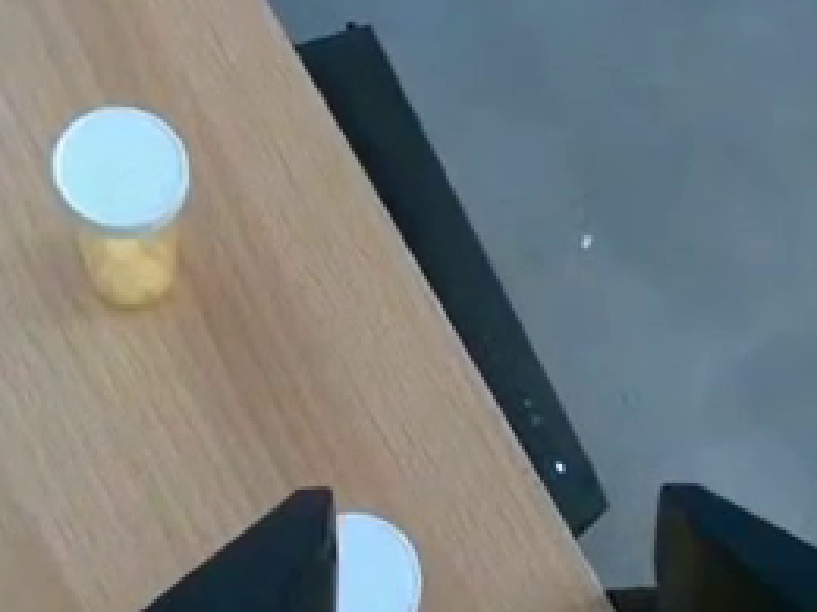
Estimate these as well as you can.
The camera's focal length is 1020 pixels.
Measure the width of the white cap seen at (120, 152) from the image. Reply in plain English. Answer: roughly 2.6 cm
